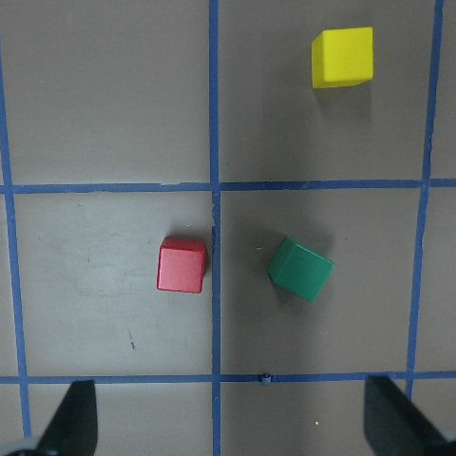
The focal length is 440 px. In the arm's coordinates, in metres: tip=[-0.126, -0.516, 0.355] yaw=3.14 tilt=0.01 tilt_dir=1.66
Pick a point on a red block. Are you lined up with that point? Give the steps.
Red block: at (182, 256)
Going straight down, the gripper lands at: (205, 242)
Error right in the picture ≈ -0.025 m
Error up in the picture ≈ -0.009 m
Picture right, in the arm's axes = (cos(yaw), sin(yaw)) = (cos(3.14), sin(3.14)) = (-1.000, 0.002)
Picture up, in the arm's axes = (-sin(yaw), cos(yaw)) = (-0.002, -1.000)
Move = error right · picture right + error up · picture up = -0.025 · (-1.000, 0.002) + (-0.009) · (-0.002, -1.000) = (0.025, 0.009) m
Goal = tip + move = (-0.126, -0.516) + (0.025, 0.009) = (-0.101, -0.507) m
Distance to move = √(0.025² + 0.009²) = 0.027 m
Lined up (within 0.02 m)? 0.027 ≥ 0.02, so no
